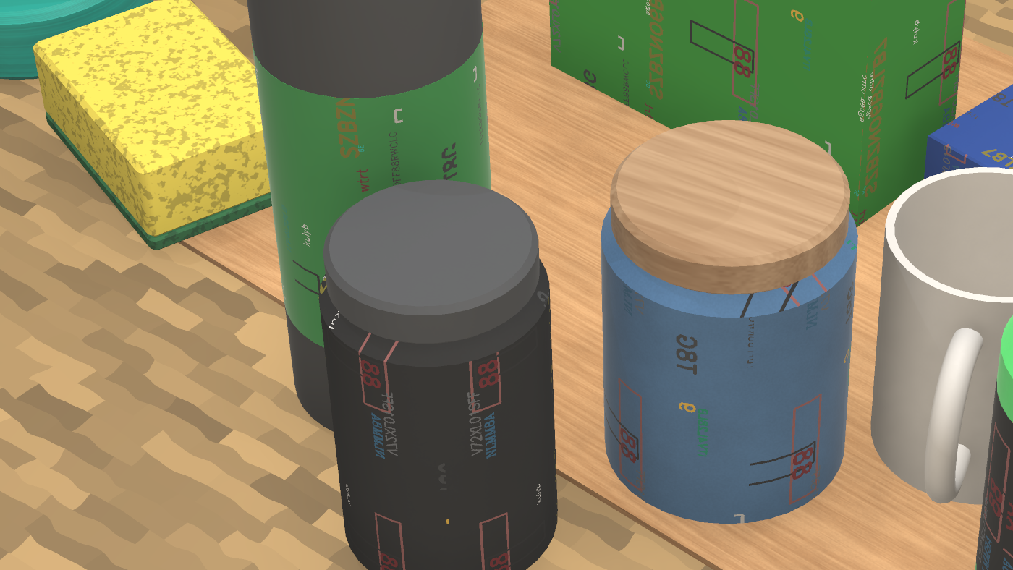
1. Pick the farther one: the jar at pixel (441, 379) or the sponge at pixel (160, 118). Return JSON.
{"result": "sponge"}
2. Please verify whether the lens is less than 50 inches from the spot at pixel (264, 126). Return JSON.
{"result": true}
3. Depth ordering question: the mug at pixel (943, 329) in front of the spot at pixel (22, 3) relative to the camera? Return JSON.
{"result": true}
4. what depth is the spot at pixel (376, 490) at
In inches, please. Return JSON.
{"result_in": 31.8}
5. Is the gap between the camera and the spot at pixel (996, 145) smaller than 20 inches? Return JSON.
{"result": false}
